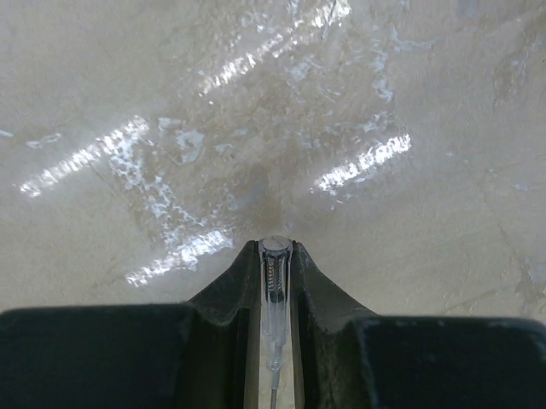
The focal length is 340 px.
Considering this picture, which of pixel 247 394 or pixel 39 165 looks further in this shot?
pixel 39 165

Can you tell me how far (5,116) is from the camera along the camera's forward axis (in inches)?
6.09

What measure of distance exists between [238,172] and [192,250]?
0.049 metres

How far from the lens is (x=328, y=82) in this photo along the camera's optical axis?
0.507ft

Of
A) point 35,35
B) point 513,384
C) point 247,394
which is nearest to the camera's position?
point 513,384

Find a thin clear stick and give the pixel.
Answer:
(275, 277)

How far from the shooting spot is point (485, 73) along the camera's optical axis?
0.510 ft

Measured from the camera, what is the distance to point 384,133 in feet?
0.535

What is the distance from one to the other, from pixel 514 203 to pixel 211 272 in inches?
6.57

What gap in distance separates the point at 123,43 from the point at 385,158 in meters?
0.132

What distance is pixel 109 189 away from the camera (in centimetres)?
16.7

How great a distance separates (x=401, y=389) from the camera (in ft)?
0.096

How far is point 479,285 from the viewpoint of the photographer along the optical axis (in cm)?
19.3

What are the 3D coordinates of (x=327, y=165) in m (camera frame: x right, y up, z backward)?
(0.024, 0.022, -0.167)

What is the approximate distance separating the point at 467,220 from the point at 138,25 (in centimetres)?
18.7

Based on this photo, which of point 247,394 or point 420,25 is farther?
point 420,25

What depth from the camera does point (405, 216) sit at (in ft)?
0.582

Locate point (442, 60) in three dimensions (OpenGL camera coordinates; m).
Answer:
(0.075, 0.069, -0.153)
